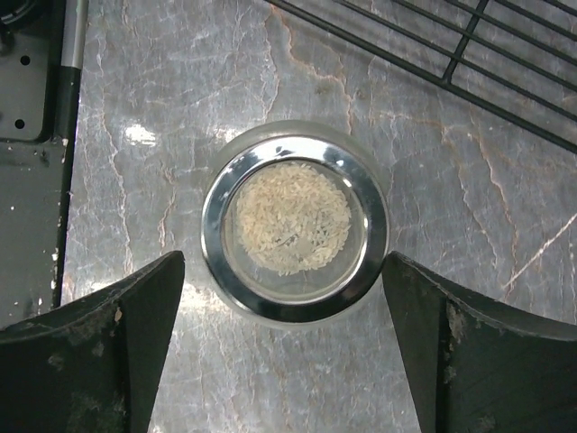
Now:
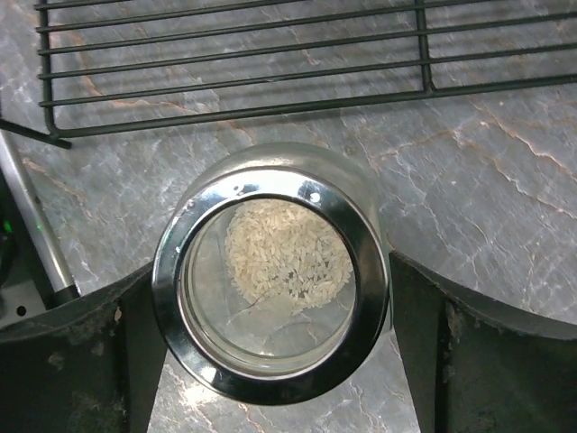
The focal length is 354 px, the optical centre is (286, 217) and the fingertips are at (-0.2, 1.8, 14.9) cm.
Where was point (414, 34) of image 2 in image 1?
[461, 32]
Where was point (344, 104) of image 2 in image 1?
[380, 53]
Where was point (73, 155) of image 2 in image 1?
out of view
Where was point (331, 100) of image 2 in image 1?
[371, 44]
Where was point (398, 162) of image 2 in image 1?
[390, 126]
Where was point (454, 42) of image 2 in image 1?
[485, 61]
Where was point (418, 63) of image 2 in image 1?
[451, 56]
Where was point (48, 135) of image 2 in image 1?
out of view
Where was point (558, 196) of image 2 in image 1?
[488, 220]
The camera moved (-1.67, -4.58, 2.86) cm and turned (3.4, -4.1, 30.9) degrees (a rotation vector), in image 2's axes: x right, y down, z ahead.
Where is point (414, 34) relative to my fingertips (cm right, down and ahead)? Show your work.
Same point in image 1: (461, 32)
Lens distortion: small
Corrected for the turn = (461, 32) rotated by (-3.4, 4.1, -30.9) degrees = (370, -16)
Shift in y = -16 - 34 = -50 px
Pixels from centre = -16 - 217 = -233 px
Depth = (focal length * move down - pixels from centre * move ahead) / shift = (354 * (-4.58) - (-233) * 2.86) / (-50) = (-1621.32 - (-666.38)) / (-50) = -954.94 / (-50) = 19.1 cm
Right of the camera ~ 7.0 cm
Down from the camera ~ -10.0 cm
Offset = (right, down, depth) - fingertips = (7.0, -10.0, 19.1) - (-0.2, 1.8, 14.9) = (7.2, -11.8, 4.2) cm
Would the fingertips close on that exact spot? no
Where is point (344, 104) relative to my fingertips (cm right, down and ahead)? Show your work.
Same point in image 1: (380, 53)
Lens distortion: small
Corrected for the turn = (380, 53) rotated by (-3.4, 4.1, -30.9) degrees = (312, 44)
Shift in y = 44 - 104 = -60 px
Pixels from centre = 44 - 217 = -173 px
Depth = (focal length * move down - pixels from centre * move ahead) / shift = (354 * (-4.58) - (-173) * 2.86) / (-60) = (-1621.32 - (-494.78)) / (-60) = -1126.54 / (-60) = 18.8 cm
Right of the camera = (x - centre x) * depth / focal length = (344 - 286) * 18.8 / 354 = 3.1 cm
Down from the camera = (y - centre y) * depth / focal length = (104 - 217) * 18.8 / 354 = -6.0 cm
Offset = (right, down, depth) - fingertips = (3.1, -6.0, 18.8) - (-0.2, 1.8, 14.9) = (3.3, -7.8, 3.9) cm
Would the fingertips close on that exact spot? no
